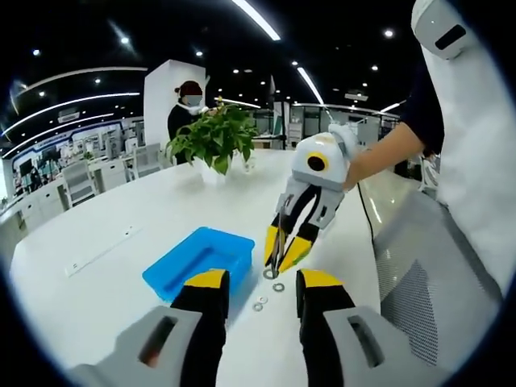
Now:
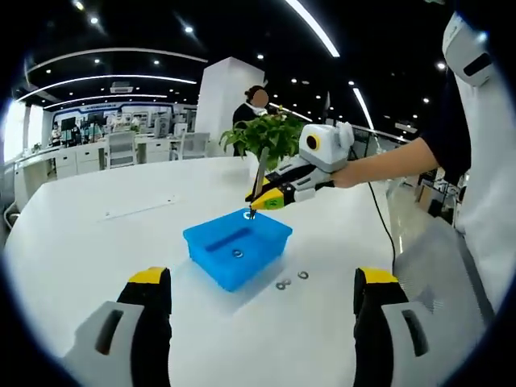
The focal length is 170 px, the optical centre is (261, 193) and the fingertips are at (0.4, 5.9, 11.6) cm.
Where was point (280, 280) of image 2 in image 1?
[257, 299]
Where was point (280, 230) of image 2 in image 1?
[243, 245]
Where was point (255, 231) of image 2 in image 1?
[217, 249]
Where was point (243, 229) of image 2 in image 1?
[204, 250]
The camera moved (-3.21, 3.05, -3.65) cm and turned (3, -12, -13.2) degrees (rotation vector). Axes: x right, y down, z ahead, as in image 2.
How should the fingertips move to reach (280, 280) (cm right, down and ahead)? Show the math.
Same point in image 1: (257, 299)
Lens distortion: too large to triangulate
Estimated depth ≈ 25.3 cm
Right of the camera ≈ 3.2 cm
Down from the camera ≈ 14.2 cm
Offset = (right, down, depth) - fingertips = (3.2, 14.2, 25.3) - (0.4, 5.9, 11.6) = (2.8, 8.3, 13.7) cm
Between the fingers? no
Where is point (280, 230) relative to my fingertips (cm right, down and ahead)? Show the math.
Same point in image 1: (243, 245)
Lens distortion: small
Corrected for the turn = (243, 245) rotated by (-3, 12, 13.2) degrees = (266, 253)
Disparity in y = 253 - 230 = 23 px
Pixels from centre = 253 - 193 = 60 px
Depth = (focal length · move down - pixels from centre · move ahead) / disparity = (170 · 3.05 - 60 · (-3.65)) / 23 = (518.5 - (-219)) / 23 = 737.5 / 23 = 32.1 cm
Right of the camera ≈ 3.8 cm
Down from the camera ≈ 7.2 cm
Offset = (right, down, depth) - fingertips = (3.8, 7.2, 32.1) - (0.4, 5.9, 11.6) = (3.4, 1.3, 20.5) cm
Between the fingers? no
